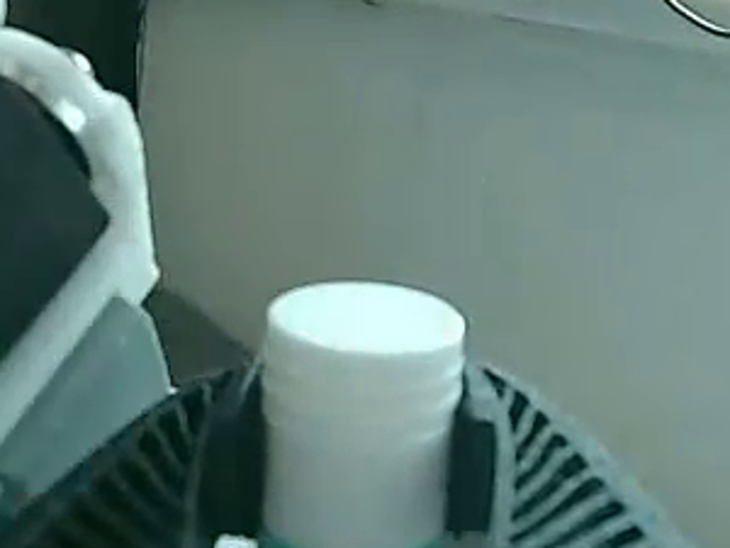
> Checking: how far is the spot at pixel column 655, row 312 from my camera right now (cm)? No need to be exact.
50 cm from the camera.
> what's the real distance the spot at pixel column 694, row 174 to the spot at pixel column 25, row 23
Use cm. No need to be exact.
roughly 44 cm
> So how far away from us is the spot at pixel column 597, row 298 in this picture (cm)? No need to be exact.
It's about 52 cm away.
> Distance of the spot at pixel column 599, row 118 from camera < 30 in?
Yes
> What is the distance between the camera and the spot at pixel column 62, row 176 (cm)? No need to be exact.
About 12 cm from the camera.
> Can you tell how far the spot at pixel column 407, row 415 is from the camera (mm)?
Maybe 113 mm.
